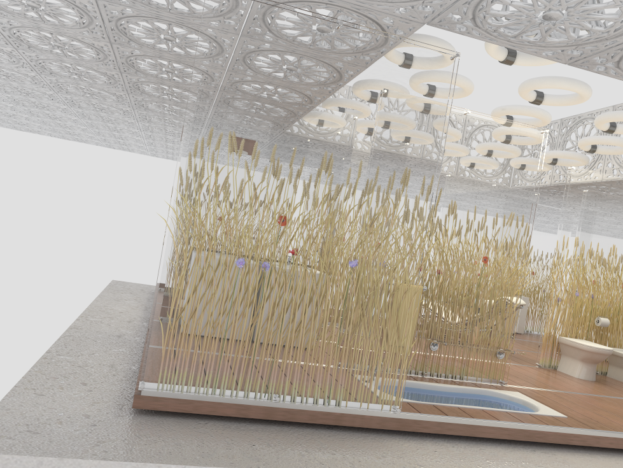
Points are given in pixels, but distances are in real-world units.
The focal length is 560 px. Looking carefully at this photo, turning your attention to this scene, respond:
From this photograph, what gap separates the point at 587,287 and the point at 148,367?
5.92 metres

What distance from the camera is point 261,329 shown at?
3.73 meters

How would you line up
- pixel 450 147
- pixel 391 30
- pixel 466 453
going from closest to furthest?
pixel 466 453
pixel 391 30
pixel 450 147

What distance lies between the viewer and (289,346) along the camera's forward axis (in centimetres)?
378

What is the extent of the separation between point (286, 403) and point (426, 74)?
2467mm

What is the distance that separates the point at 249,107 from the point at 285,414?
2054mm

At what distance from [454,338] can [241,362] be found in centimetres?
255

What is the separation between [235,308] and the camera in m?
3.68

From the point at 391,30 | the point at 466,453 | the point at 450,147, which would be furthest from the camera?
the point at 450,147

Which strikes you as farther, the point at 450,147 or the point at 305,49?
the point at 450,147

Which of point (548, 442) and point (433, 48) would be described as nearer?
point (433, 48)

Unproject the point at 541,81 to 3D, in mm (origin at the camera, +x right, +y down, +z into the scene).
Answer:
(2280, -1510, 5590)

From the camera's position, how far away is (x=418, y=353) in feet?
17.6

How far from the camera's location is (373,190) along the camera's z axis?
12.8 ft

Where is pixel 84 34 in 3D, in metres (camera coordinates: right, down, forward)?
(-2.32, -2.04, 5.79)

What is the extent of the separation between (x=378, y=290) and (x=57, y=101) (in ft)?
27.2

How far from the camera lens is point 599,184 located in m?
7.28

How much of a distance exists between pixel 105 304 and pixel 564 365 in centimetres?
597

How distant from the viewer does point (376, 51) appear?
3.87 metres

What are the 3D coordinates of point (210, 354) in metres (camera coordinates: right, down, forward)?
(-0.65, 0.78, 3.65)

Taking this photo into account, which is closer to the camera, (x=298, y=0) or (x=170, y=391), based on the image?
(x=170, y=391)

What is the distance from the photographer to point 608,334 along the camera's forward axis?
7381mm

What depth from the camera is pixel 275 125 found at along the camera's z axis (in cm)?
371
